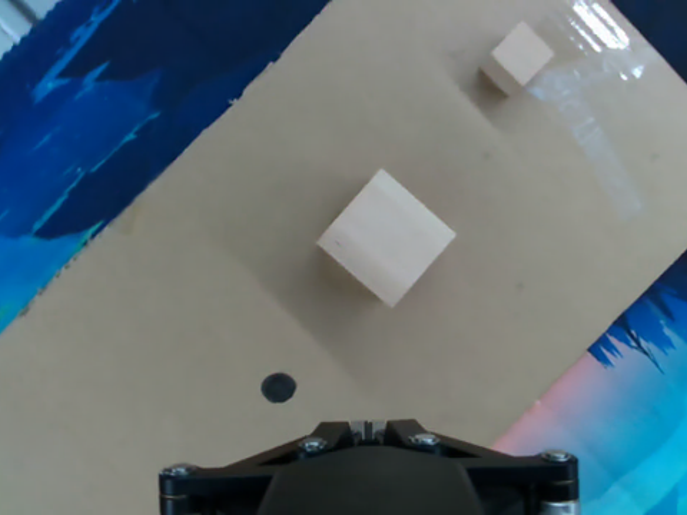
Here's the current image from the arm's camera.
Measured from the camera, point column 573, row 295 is 45 centimeters away.
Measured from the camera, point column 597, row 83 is 44 centimeters away.
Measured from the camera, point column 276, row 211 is 44 centimeters away.
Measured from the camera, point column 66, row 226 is 44 centimeters away.
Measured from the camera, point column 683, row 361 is 45 centimeters away.
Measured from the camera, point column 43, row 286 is 44 centimeters away.
